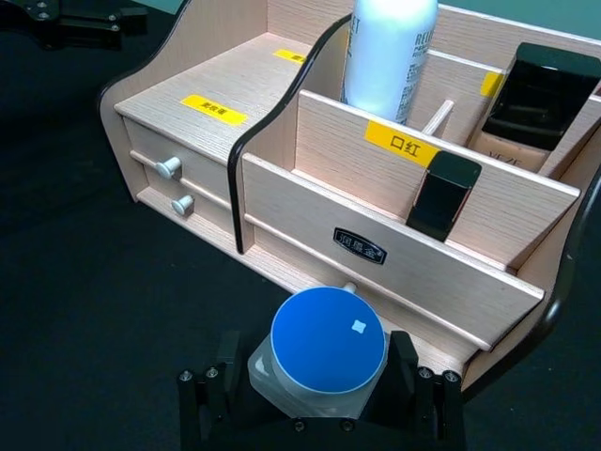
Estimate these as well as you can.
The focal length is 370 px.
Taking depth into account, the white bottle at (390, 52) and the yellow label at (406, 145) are 49 millimetres apart.
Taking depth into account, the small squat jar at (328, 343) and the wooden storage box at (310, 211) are 69 millimetres apart.
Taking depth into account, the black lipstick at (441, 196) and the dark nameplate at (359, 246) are 51 millimetres apart.
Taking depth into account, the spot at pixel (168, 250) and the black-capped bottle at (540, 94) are 245 millimetres apart.
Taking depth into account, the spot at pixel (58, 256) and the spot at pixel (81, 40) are 155 millimetres apart.
